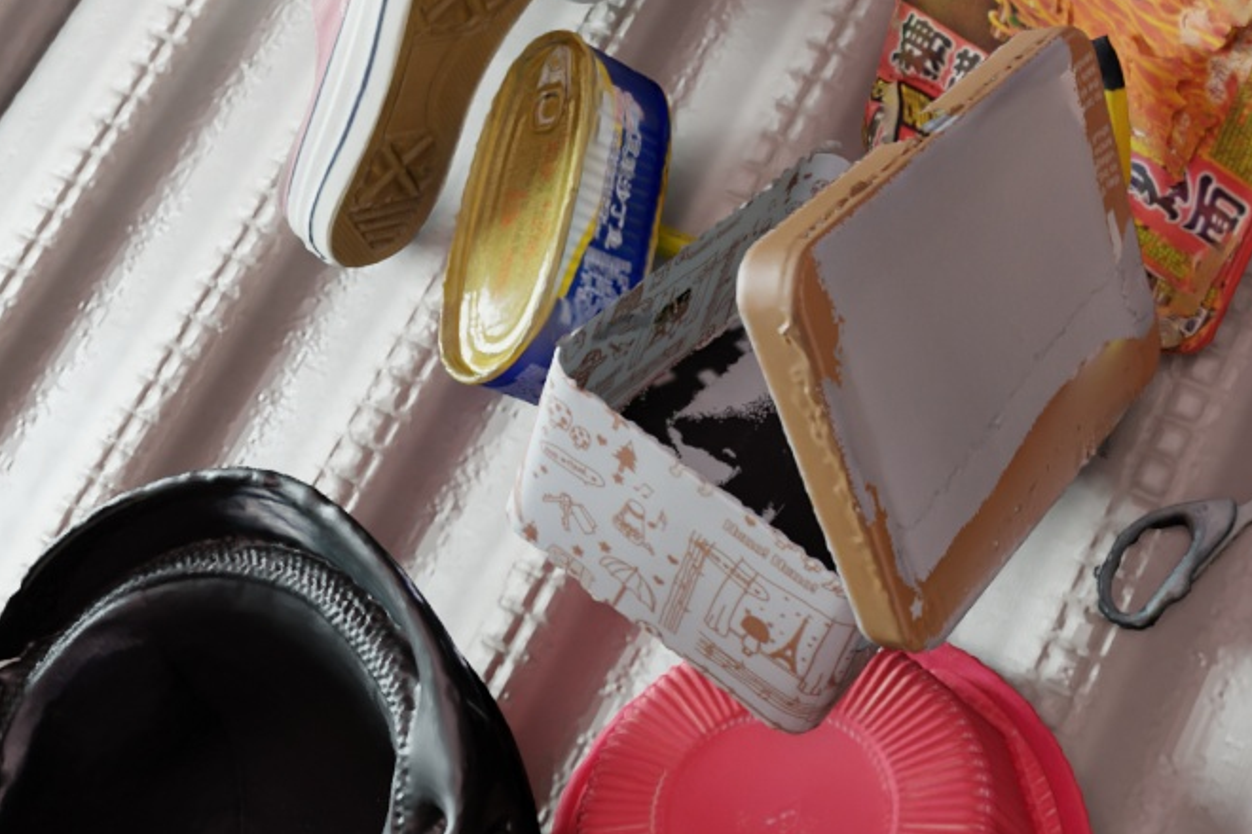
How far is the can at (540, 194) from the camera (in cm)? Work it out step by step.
Endpoints: (601, 51), (514, 398)
Physical size ≈ 14.2 cm
Size in pixels = sqrt((601 - 514)^2 + (398 - 51)^2) = 358 px
Focal length ≈ 1740 px
Depth = focal length * physical size / size in pixels = 1740 * 14.2 / 358 = 69.0 cm
